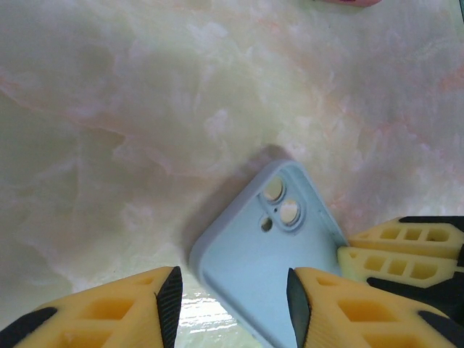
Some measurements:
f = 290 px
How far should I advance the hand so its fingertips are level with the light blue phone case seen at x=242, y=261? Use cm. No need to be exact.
3 cm
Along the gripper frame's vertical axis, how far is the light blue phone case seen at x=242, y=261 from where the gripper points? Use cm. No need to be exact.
down: 3 cm
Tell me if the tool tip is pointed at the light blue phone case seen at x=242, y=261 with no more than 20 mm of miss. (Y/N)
N
